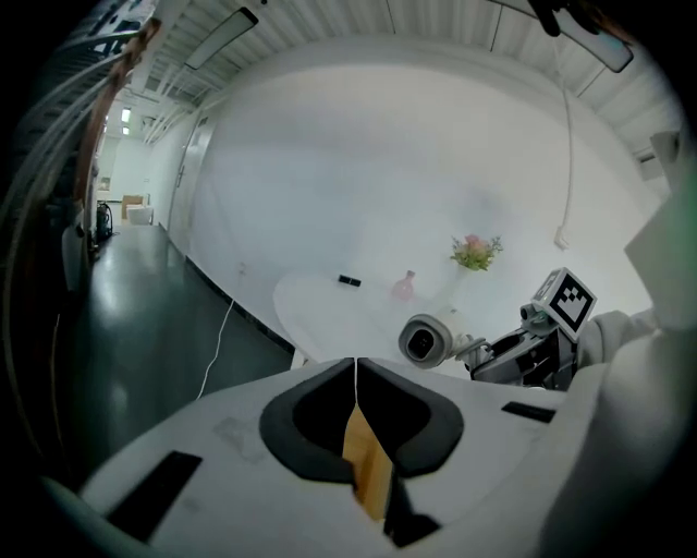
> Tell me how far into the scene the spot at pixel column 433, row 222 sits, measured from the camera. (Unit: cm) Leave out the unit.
67.1
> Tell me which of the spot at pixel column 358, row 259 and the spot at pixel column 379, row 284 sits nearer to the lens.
spot at pixel column 379, row 284
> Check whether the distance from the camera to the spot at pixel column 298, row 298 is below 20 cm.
No
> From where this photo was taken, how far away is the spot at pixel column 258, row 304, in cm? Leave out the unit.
108.5
